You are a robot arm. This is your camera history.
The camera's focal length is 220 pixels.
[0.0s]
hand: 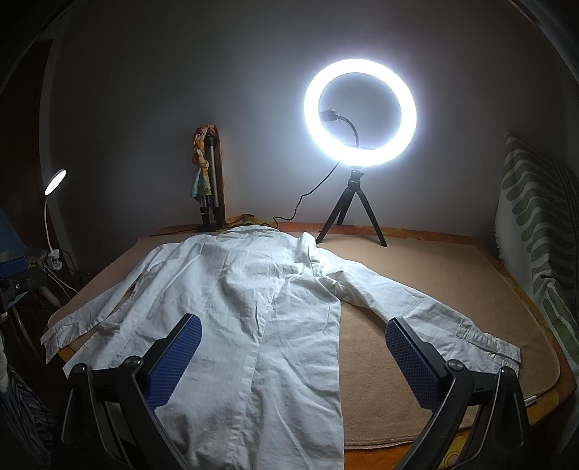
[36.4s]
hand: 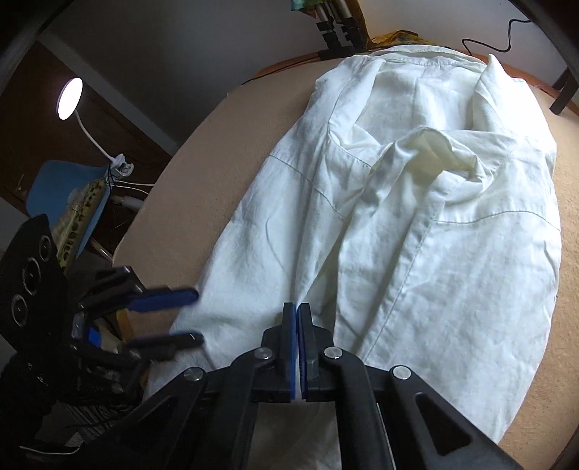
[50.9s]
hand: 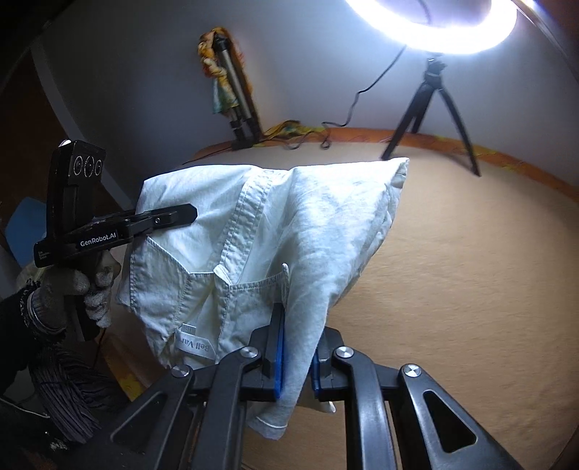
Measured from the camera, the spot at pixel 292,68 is 36.6cm away.
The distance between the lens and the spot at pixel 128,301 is 15.3cm.
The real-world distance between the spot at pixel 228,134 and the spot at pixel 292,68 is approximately 31.8cm.
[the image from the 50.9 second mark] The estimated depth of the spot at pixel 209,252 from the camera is 17.6cm.
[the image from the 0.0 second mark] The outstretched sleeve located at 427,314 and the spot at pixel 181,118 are 85.5cm apart.
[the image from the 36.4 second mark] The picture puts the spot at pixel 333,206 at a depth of 12.7cm.
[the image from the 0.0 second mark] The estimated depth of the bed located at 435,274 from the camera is 41.9cm.
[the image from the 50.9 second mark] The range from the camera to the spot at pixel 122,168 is 110.3cm.
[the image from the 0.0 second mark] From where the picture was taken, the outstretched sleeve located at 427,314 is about 29.8cm away.
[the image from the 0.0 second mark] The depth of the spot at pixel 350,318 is 32.5cm.
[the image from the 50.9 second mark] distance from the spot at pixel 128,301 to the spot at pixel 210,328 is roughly 9.0cm
